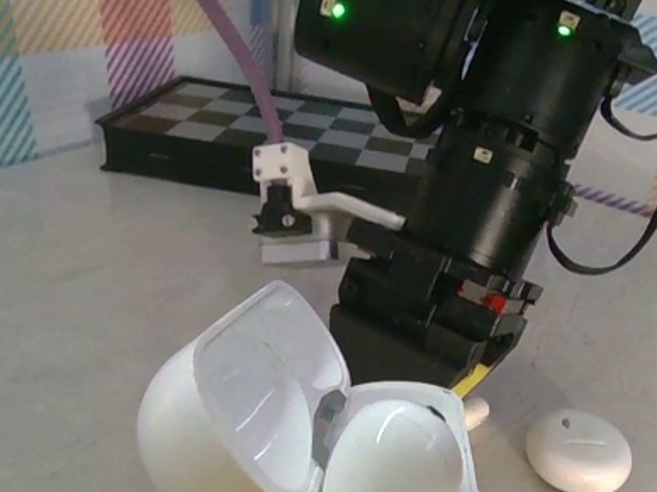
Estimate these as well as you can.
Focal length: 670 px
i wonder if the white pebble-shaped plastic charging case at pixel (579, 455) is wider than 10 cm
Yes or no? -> No
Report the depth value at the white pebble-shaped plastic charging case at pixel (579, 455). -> Around 30.4 cm
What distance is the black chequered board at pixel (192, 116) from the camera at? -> Around 59.2 cm
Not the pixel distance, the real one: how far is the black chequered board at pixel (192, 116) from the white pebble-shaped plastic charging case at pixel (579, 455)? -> Around 45.8 cm
